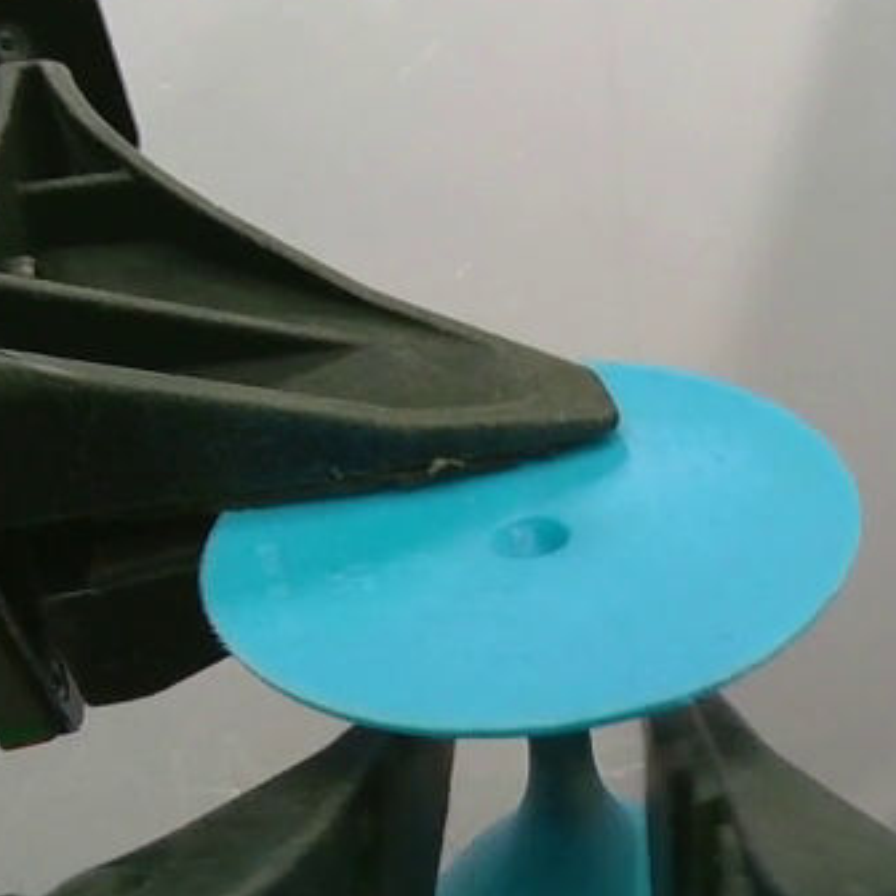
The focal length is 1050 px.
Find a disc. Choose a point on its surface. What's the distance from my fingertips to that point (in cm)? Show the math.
Where the fingertips would meet: at (547, 685), depth ≈ 14.9 cm
Disc: at (582, 590), depth ≈ 11.0 cm
Ahead = object depth - fingertip depth = 11.0 - 14.9 = -3.9 cm
Right of the fingertips ≈ 0.6 cm
Down from the fingertips ≈ -1.4 cm
Distance = √(ahead² + right² + down²) = √((-3.9)² + 0.6² + (-1.4)²) = 4.2 cm
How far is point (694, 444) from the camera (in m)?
0.13
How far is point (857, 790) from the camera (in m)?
0.77
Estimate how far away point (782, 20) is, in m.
0.56
